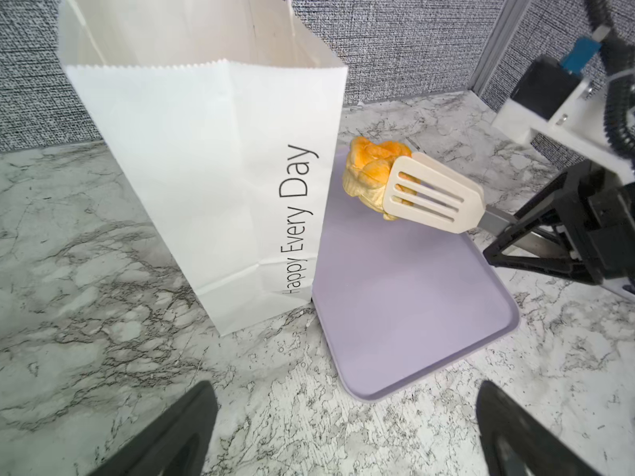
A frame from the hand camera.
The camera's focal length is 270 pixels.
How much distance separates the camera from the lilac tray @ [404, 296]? Somewhere near 13.9 in.
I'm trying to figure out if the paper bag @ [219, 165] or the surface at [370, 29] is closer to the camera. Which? The paper bag @ [219, 165] is the nearer one.
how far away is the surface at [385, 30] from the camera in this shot Around 22.0 in.
